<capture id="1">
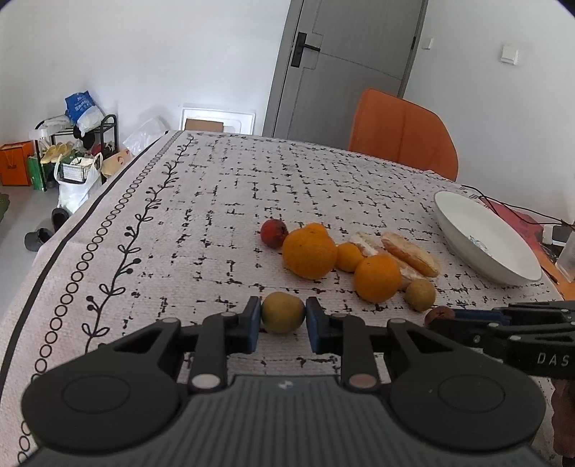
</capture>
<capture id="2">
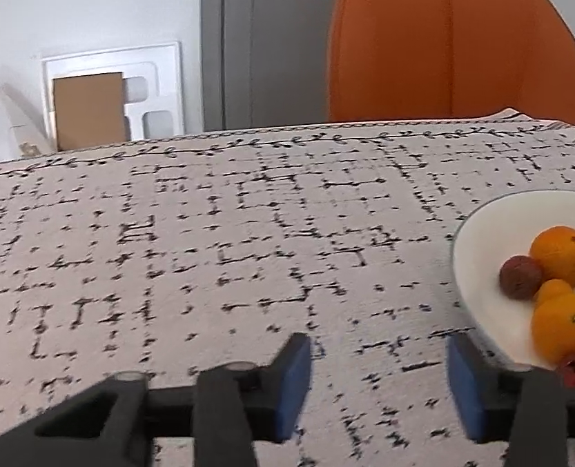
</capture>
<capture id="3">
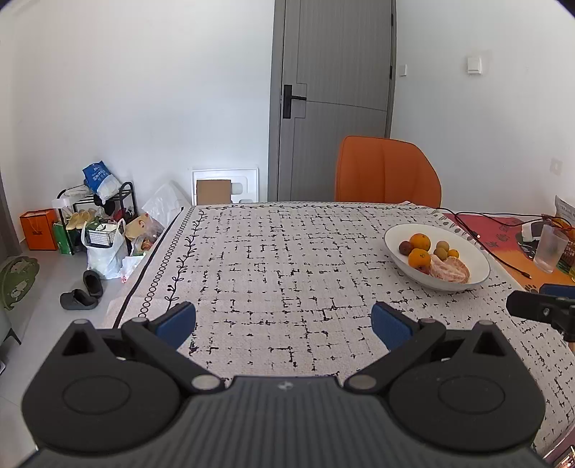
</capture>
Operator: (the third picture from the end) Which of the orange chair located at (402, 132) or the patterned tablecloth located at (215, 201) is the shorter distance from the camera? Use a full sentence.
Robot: For the orange chair located at (402, 132) versus the patterned tablecloth located at (215, 201), closer to the camera is the patterned tablecloth.
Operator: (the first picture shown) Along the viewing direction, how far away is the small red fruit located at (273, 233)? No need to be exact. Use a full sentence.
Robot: The estimated depth of the small red fruit located at (273, 233) from the camera is 0.2 meters.
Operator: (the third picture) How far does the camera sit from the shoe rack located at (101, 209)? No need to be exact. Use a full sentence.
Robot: The camera sees the shoe rack located at (101, 209) at a depth of 1.6 meters.
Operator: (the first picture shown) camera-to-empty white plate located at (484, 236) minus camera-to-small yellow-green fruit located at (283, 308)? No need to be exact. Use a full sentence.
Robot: From the viewpoint, the empty white plate located at (484, 236) is farther than the small yellow-green fruit located at (283, 308) by approximately 0.2 meters.
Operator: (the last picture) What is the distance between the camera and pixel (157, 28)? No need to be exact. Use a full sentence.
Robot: From where the picture was taken, pixel (157, 28) is about 1.2 meters away.
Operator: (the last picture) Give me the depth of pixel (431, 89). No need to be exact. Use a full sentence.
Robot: The z-distance from the camera to pixel (431, 89) is 1.2 meters.
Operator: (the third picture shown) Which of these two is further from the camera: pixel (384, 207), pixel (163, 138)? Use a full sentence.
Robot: Measured from the camera, the farther of pixel (384, 207) and pixel (163, 138) is pixel (163, 138).
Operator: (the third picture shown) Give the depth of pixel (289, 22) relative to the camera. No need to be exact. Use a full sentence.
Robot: As far as I can tell, pixel (289, 22) is 1.3 meters from the camera.
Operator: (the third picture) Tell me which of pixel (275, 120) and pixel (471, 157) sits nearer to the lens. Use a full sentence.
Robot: Depth-wise, of pixel (275, 120) and pixel (471, 157), the nearer is pixel (471, 157).
